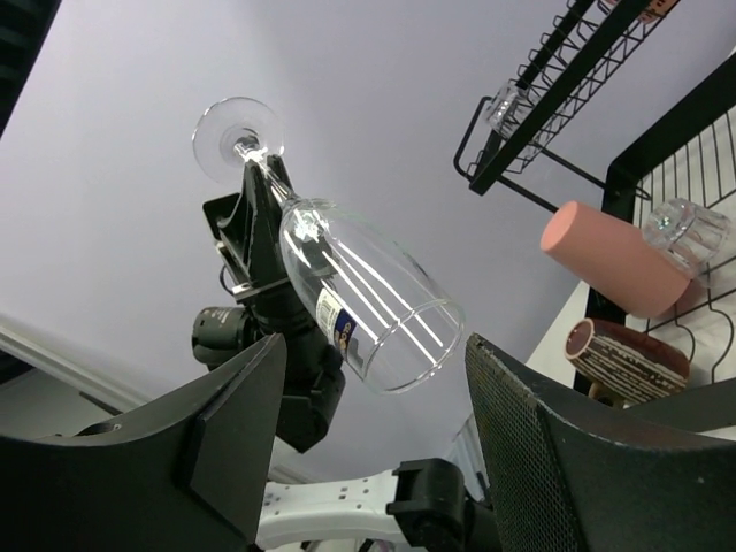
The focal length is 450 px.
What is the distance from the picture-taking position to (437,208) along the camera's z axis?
0.710m

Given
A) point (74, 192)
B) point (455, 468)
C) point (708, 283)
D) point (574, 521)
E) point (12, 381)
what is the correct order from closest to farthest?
point (574, 521)
point (708, 283)
point (455, 468)
point (74, 192)
point (12, 381)

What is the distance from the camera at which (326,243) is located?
20.7 centimetres

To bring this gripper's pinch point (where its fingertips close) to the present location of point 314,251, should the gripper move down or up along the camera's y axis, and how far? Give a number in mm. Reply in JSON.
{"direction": "up", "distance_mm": 33}

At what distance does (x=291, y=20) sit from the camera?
0.656 m

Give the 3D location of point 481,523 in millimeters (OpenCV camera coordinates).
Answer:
(113, 261, 486)

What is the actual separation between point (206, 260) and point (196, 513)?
0.714 meters

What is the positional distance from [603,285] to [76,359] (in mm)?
845

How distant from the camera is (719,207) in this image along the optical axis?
465 millimetres

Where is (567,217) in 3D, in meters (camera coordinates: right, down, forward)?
(0.192, -0.066, 0.454)

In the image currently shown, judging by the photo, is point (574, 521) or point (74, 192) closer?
point (574, 521)

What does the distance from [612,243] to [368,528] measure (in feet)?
1.278

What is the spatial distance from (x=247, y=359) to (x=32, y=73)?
2.744 feet

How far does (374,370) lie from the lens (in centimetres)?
18.3

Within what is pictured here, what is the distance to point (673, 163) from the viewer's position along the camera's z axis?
58.7 cm

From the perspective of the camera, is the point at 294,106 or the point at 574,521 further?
the point at 294,106

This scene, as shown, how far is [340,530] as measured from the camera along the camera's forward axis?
50.3cm

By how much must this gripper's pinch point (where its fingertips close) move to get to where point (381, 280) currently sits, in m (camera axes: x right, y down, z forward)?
(0.003, -0.019, 0.039)

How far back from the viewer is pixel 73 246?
2.455 feet

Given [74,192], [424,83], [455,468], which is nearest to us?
[455,468]

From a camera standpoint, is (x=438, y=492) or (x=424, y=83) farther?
(x=424, y=83)

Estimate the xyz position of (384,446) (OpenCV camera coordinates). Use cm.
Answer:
(1.4, 29.5, 81.4)

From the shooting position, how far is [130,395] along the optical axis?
0.795m

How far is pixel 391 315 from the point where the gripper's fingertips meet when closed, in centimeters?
3.3

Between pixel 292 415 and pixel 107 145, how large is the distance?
56.4cm

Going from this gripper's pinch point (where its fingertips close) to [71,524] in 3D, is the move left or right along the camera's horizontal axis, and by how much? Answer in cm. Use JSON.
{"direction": "left", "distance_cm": 3.4}

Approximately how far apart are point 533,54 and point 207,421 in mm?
713
